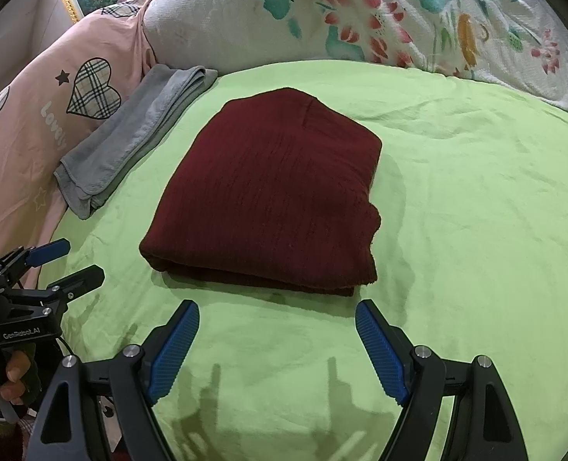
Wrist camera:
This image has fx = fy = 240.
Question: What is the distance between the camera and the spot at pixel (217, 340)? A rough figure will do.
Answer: Looks like 19 cm.

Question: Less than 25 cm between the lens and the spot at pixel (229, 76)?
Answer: no

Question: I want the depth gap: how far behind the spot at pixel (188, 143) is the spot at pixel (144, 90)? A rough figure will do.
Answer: Looks like 12 cm.

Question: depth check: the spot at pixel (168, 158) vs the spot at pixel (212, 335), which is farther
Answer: I'd go with the spot at pixel (168, 158).

